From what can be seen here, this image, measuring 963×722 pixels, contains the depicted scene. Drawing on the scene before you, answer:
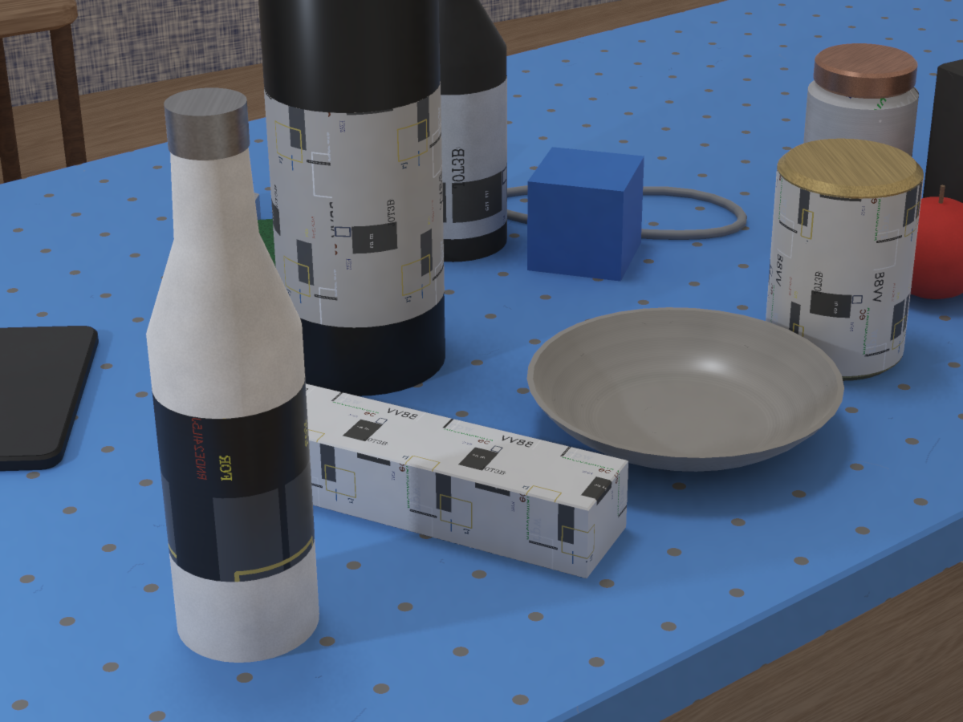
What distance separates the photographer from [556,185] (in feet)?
3.430

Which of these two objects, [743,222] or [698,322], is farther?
[743,222]

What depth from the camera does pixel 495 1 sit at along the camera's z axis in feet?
12.402

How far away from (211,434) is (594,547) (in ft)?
0.625

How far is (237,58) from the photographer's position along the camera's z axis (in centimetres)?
354.8

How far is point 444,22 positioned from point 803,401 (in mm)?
306

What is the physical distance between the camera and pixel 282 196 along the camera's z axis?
90.9 cm

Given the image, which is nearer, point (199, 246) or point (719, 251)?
point (199, 246)

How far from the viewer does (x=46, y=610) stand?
2.549 feet

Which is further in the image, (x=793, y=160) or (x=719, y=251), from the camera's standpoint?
(x=719, y=251)

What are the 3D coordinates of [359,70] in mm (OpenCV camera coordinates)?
(-58, -137, 860)

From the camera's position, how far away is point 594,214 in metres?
1.047

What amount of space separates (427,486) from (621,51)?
0.705 meters

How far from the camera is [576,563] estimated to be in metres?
0.792

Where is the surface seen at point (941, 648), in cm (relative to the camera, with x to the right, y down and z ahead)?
(47.9, 29.9, 188.9)

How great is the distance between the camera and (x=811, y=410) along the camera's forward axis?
893 millimetres

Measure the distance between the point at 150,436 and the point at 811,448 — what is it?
32.8 centimetres
